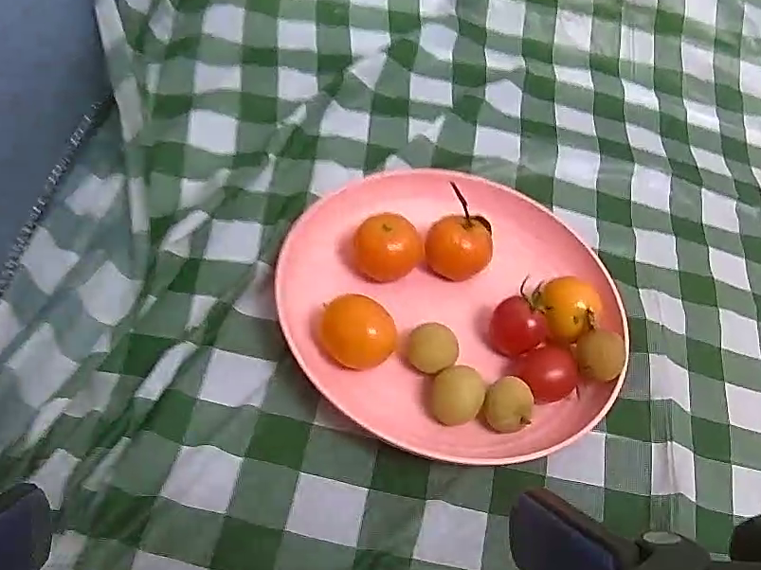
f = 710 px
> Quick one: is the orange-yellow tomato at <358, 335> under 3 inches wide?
Yes.
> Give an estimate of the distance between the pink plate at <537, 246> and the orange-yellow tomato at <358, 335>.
5.6 inches.
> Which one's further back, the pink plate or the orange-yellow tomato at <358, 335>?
The pink plate.
